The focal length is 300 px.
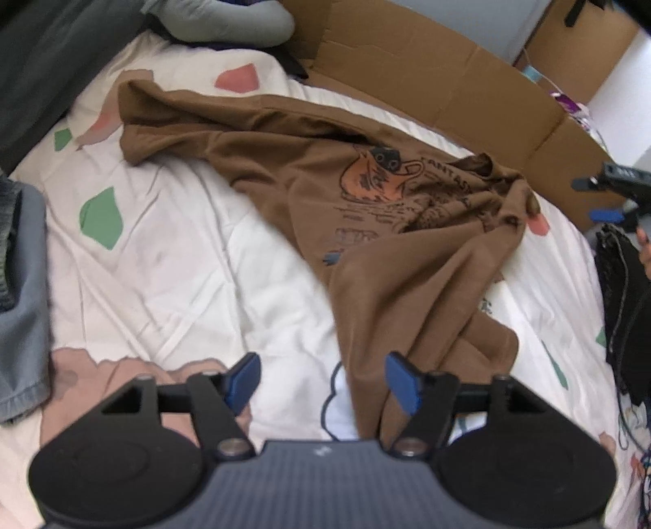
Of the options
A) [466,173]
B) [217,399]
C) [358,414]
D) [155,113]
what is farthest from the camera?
[466,173]

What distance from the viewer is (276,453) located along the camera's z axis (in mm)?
56

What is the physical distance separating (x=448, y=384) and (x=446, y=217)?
27.9 cm

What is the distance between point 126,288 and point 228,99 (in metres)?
0.25

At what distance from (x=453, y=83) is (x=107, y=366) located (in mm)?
668

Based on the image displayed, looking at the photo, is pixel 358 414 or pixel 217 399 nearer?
pixel 217 399

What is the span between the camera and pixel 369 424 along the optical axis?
198 millimetres

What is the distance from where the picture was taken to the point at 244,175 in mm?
280

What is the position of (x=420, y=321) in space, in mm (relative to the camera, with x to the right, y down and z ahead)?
(76, 31, 228)

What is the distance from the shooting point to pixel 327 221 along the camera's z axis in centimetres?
26.1

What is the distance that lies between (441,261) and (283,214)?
0.16m

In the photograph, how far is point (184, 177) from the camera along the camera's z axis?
0.28 meters

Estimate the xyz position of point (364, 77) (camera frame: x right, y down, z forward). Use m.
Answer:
(0.084, -0.424, 0.526)

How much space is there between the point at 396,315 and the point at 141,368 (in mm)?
200

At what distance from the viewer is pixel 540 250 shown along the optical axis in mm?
405

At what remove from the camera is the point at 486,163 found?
403 mm

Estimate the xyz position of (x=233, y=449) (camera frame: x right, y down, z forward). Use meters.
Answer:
(-0.020, 0.036, 0.057)

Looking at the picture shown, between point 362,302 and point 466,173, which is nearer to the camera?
point 362,302

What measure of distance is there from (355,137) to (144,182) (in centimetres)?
24.2

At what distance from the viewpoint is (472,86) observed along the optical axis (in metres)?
0.44

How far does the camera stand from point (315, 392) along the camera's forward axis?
223mm

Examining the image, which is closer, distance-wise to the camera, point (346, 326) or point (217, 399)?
point (217, 399)

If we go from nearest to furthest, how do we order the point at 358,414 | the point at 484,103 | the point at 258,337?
the point at 358,414
the point at 258,337
the point at 484,103
